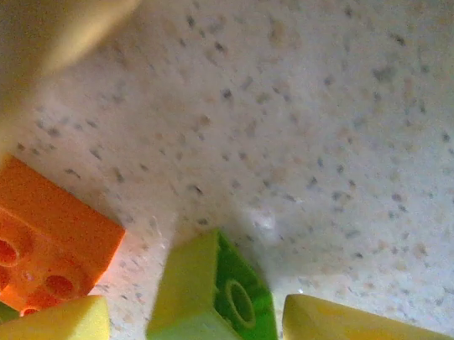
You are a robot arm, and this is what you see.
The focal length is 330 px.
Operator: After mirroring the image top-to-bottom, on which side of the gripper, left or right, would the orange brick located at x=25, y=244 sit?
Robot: Left
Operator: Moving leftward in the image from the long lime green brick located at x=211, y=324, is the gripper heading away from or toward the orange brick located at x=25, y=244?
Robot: Toward
